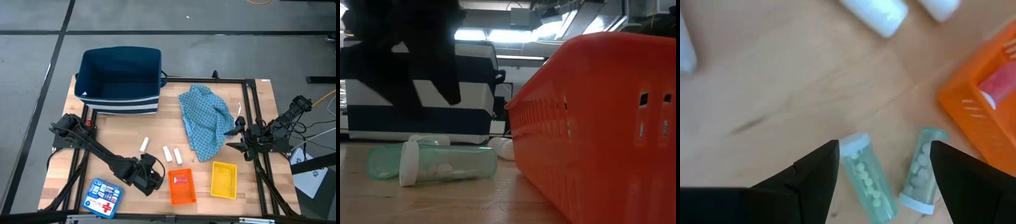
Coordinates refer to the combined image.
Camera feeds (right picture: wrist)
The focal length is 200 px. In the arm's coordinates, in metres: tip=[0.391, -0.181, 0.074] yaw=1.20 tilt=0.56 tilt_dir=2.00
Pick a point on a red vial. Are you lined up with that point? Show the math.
Red vial: pixel (1003, 85)
Going straight down, the gripper lands at: (850, 141)
Offset right in the image ≈ 0.162 m
Offset up in the image ≈ 0.053 m
Image right, in the arm's axes = (cos(yaw), sin(yaw)) = (cos(1.20), sin(1.20)) = (0.362, 0.932)
Image up, in the arm's axes = (-sin(yaw), cos(yaw)) = (-0.932, 0.362)
Move = offset right × image right + offset up × image up = 0.162 × (0.362, 0.932) + 0.053 × (-0.932, 0.362) = (0.009, 0.170) m
Goal = tip + move = (0.391, -0.181) + (0.009, 0.170) = (0.400, -0.011) m
Distance to move = √(0.009² + 0.170²) = 0.170 m
Lined up (within 0.02 m)? 0.170 ≥ 0.02, so no
